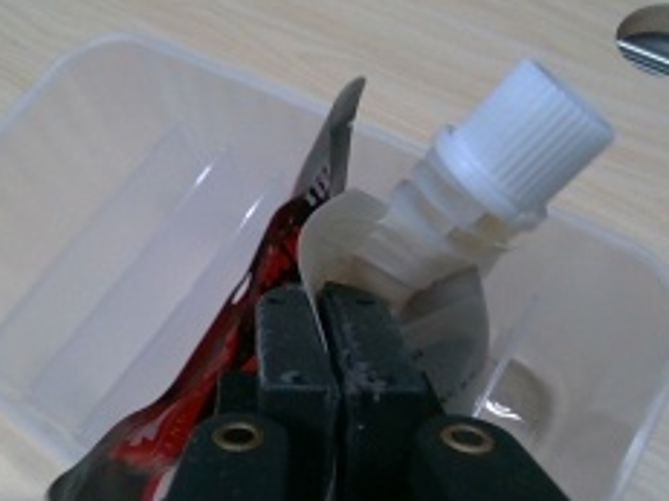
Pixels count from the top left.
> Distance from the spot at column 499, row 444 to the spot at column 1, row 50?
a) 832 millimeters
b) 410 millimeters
b)
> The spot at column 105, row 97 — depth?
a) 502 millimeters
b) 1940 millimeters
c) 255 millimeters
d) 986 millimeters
c)
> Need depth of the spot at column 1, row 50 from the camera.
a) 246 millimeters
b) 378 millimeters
b)
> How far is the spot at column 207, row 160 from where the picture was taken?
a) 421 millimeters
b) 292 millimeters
b)
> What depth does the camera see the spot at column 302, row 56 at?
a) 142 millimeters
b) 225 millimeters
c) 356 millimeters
c)
